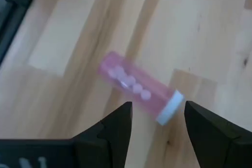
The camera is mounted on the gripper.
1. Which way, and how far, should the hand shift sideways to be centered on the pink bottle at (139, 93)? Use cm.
Left by 1.4 cm
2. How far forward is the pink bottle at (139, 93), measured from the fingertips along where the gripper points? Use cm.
Approx. 1.2 cm
